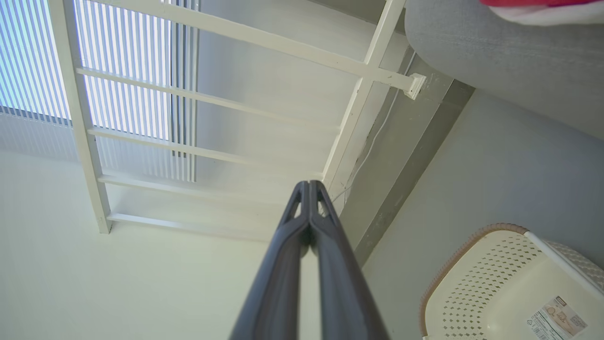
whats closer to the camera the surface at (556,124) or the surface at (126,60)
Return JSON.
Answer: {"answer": "surface at (556,124)"}
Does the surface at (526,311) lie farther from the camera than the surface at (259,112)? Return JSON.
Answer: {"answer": false}
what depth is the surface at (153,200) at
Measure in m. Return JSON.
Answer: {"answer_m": 1.014}
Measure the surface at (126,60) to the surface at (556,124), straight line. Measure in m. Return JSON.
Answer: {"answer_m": 1.193}
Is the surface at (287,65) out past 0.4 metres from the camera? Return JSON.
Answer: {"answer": true}
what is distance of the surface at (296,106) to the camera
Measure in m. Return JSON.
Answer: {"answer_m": 0.990}
